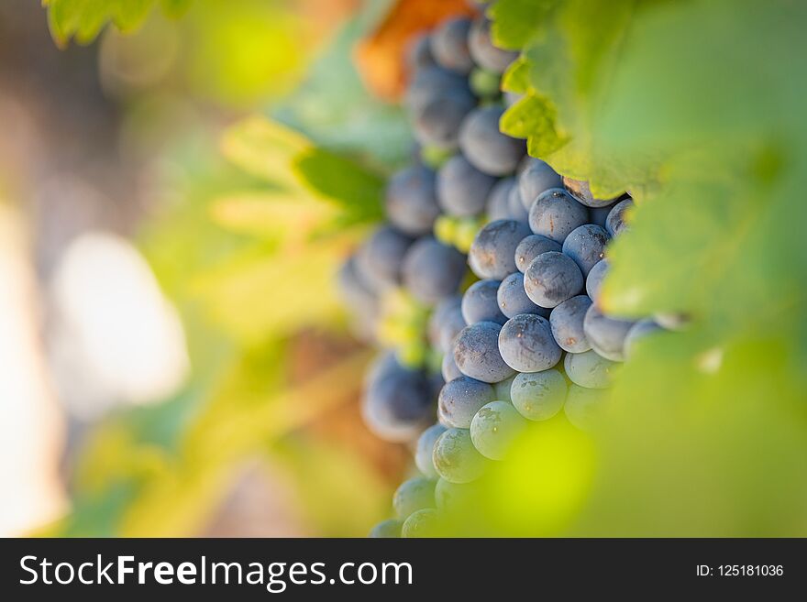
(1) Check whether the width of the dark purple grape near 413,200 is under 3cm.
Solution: yep
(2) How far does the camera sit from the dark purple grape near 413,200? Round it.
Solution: ~24cm
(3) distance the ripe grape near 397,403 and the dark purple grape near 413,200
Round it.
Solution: ~4cm
